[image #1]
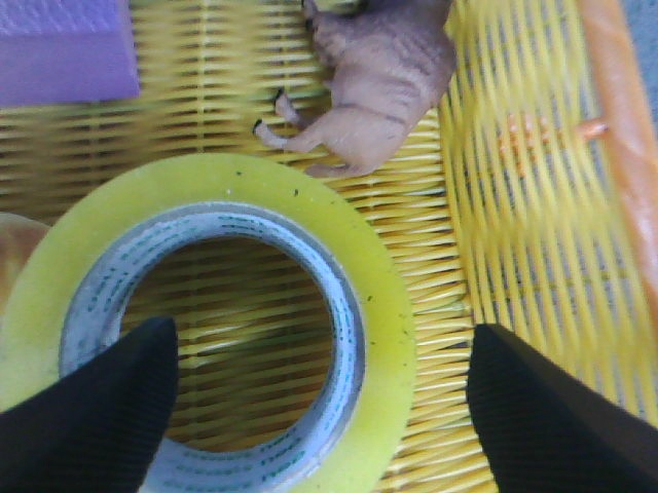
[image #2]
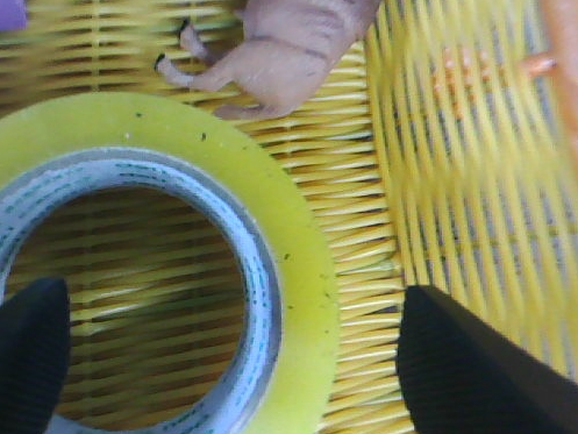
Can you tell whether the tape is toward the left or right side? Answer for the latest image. left
